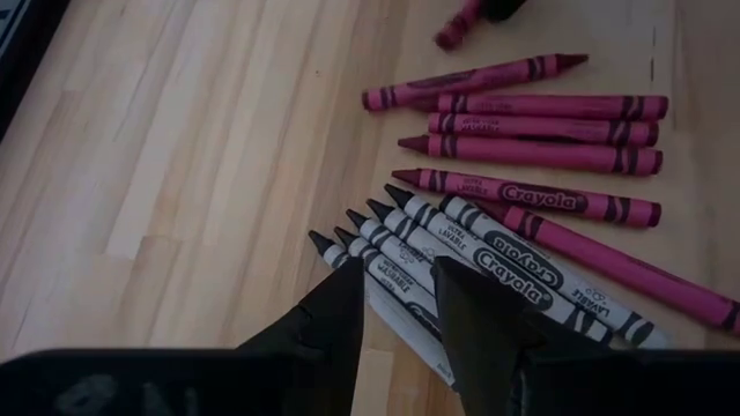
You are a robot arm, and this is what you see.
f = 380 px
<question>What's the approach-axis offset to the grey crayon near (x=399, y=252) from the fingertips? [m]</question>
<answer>It's 0.029 m.</answer>
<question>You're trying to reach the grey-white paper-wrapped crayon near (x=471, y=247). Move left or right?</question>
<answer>right</answer>
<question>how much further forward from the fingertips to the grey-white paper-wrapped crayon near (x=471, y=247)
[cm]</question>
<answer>About 2.3 cm along the axis.</answer>
